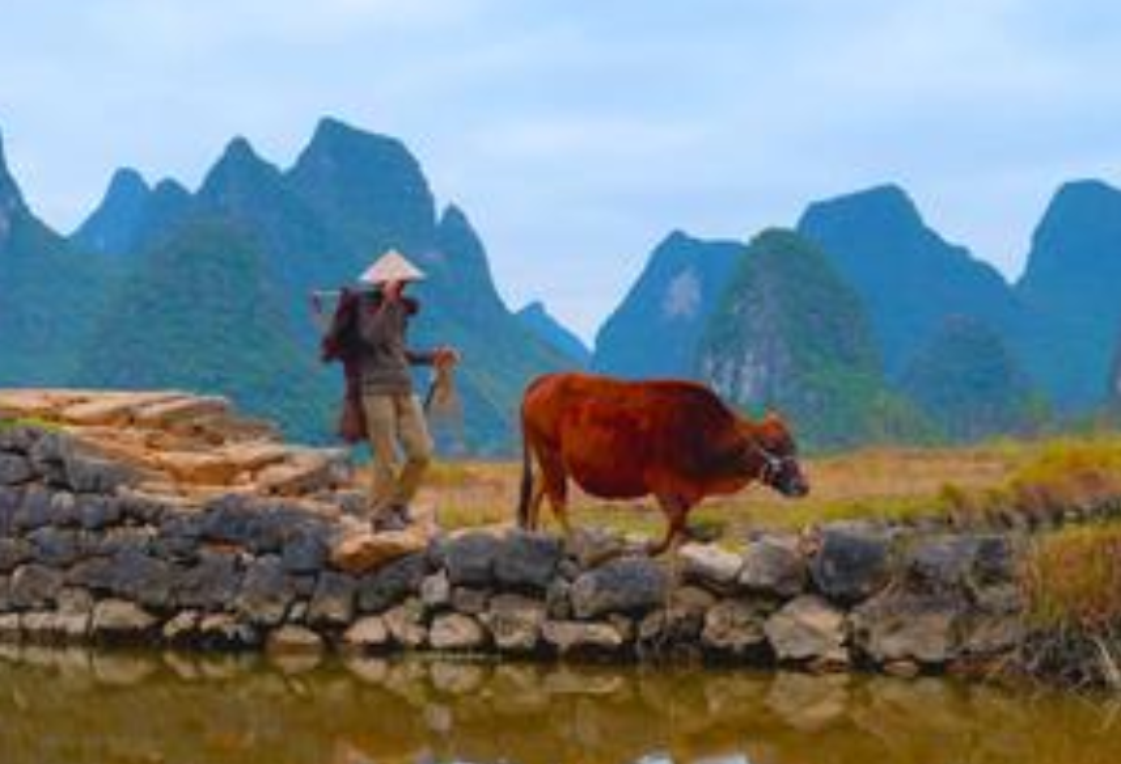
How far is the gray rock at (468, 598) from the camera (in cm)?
992.2
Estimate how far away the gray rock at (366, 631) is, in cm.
1022.7
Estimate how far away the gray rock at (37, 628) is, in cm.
1118.0
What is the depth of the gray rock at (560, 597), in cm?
970.3
